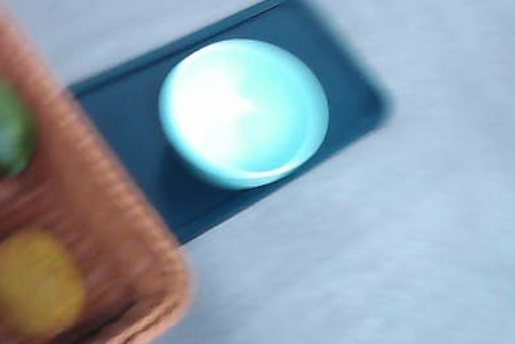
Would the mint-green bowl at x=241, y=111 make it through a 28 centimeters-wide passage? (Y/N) Y.
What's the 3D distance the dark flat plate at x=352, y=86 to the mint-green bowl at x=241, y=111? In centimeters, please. 11.7 centimeters
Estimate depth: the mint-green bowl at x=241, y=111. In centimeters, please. Looks like 50.8 centimeters.
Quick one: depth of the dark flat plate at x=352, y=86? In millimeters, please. Looks like 557 millimeters.
